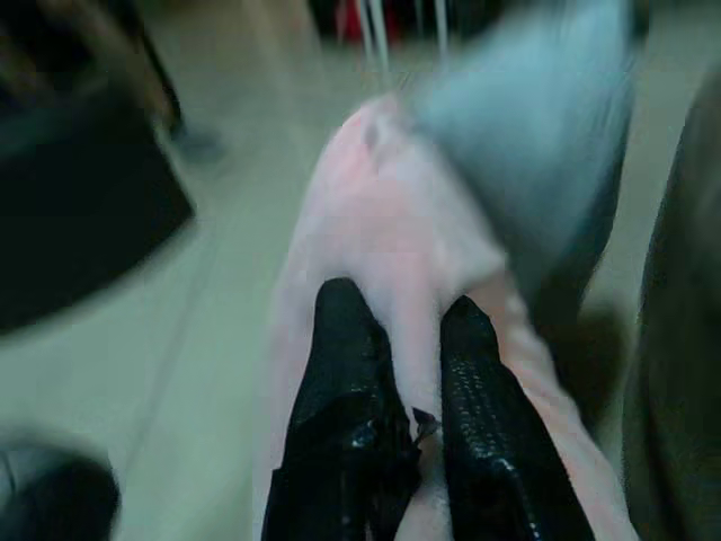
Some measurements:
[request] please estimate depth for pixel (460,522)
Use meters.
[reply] about 0.059 m
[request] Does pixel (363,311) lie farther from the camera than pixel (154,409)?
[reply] nope
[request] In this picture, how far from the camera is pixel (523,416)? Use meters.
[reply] about 0.061 m
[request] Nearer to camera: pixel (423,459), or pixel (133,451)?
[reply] pixel (423,459)
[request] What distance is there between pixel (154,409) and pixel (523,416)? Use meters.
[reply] about 0.747 m
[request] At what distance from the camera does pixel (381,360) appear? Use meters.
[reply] about 0.065 m
